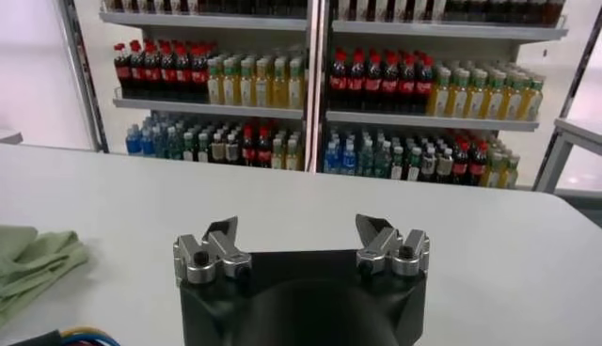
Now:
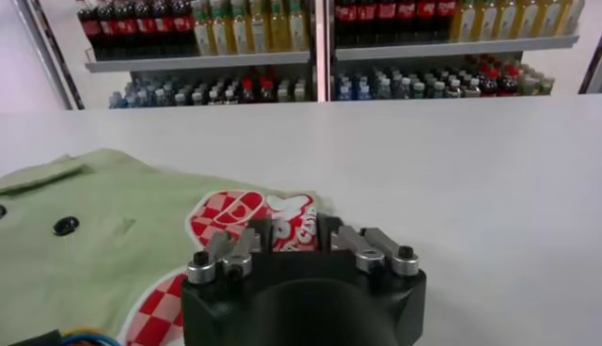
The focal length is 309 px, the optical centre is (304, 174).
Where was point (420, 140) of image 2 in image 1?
[328, 214]
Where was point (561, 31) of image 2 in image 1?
[523, 117]
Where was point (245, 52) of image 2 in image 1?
[248, 105]
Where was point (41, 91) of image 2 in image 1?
[72, 113]
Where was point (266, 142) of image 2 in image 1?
[219, 202]
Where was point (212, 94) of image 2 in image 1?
[216, 136]
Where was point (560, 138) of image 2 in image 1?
[427, 224]
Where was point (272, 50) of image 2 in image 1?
[271, 106]
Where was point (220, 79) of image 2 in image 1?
[226, 122]
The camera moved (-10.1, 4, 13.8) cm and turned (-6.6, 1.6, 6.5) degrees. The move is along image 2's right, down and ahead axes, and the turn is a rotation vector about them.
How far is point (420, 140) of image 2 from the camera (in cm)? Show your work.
Match in image 1: (328, 214)
Lens distortion: small
Corrected for the turn = (328, 214) rotated by (6.6, -1.6, -6.5) degrees = (322, 176)
Disparity in x = 322 - 420 = -98 px
Pixels from centre = 322 - 304 = 18 px
Depth = (focal length * move right - pixels from centre * move ahead) / disparity = (309 * (-10.1) - 18 * 13.8) / (-98) = (-3120.9 - 248.4) / (-98) = -3369.3 / (-98) = 34.4 cm
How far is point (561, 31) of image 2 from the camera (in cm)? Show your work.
Match in image 1: (523, 117)
Lens distortion: small
Corrected for the turn = (523, 117) rotated by (6.6, -1.6, -6.5) degrees = (507, 56)
Disparity in x = 507 - 561 = -54 px
Pixels from centre = 507 - 304 = 203 px
Depth = (focal length * move right - pixels from centre * move ahead) / disparity = (309 * (-10.1) - 203 * 13.8) / (-54) = (-3120.9 - 2801.4) / (-54) = -5922.3 / (-54) = 109.7 cm
